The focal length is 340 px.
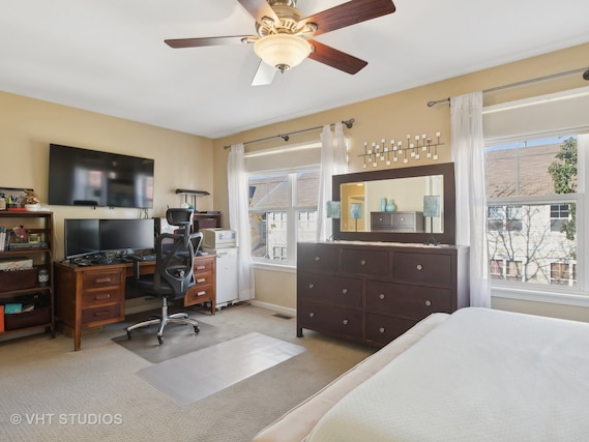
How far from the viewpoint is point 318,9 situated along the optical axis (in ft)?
7.09

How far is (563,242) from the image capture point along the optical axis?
2676 millimetres

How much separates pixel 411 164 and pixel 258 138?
92.5 inches

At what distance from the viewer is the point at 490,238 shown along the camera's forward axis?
119 inches

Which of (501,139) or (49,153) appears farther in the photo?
(49,153)

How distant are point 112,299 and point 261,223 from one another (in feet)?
7.16

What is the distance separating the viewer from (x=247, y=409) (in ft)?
7.44

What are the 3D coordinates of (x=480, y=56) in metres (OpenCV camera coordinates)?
(1.54, -1.36, 2.74)

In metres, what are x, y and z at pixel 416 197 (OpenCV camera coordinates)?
(1.21, -0.24, 3.31)

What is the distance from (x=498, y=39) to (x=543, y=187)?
1.24 m

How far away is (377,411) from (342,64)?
205 centimetres

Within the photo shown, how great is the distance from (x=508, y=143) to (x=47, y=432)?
12.9ft

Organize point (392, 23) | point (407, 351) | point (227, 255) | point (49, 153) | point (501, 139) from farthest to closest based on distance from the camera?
1. point (227, 255)
2. point (49, 153)
3. point (501, 139)
4. point (392, 23)
5. point (407, 351)

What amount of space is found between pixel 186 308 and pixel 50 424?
8.72 feet

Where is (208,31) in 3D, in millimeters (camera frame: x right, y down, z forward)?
(-615, -1364, 2460)

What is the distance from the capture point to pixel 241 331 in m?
3.83

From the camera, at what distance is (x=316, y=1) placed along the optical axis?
6.79ft

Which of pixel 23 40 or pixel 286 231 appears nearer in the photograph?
pixel 23 40

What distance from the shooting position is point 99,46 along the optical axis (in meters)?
2.66

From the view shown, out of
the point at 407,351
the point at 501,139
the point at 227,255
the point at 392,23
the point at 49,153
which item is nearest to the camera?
the point at 407,351

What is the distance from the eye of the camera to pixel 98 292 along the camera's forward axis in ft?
11.6

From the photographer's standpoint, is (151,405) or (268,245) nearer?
(151,405)

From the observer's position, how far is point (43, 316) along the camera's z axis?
3.60 meters
